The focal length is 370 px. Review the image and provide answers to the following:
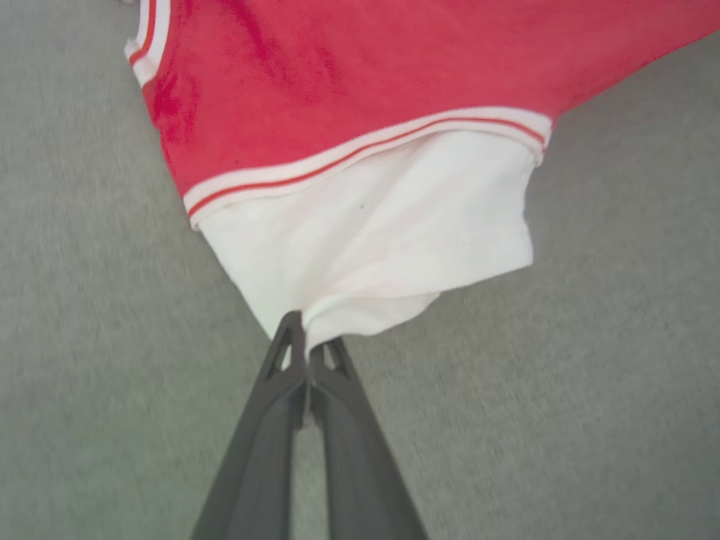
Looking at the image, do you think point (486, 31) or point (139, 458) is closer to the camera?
point (139, 458)

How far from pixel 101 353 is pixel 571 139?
0.848 ft

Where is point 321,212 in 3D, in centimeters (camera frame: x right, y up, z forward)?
(-1.7, 2.4, 15.5)

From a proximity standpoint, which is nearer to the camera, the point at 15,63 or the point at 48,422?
the point at 48,422

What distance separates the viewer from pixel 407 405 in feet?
0.554

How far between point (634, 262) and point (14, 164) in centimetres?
32.7

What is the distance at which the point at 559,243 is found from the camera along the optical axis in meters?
0.194

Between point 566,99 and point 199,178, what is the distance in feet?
0.639

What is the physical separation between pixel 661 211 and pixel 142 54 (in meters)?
0.280

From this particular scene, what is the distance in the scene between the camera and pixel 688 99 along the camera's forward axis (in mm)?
228

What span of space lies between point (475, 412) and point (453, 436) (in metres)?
0.015

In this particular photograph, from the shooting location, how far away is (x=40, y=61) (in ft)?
0.632

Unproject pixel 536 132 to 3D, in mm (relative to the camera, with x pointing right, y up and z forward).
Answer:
(75, 59, 166)

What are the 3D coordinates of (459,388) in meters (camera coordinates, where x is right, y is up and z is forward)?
(0.044, -0.053, 0.174)

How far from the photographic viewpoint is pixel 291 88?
0.170 metres

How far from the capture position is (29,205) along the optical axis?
0.165 meters

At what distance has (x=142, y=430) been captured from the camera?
148 millimetres

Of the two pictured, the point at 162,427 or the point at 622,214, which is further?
the point at 622,214

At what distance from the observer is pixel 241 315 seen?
16.4 centimetres

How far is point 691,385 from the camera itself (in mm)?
194

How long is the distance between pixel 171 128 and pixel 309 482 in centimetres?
17.3
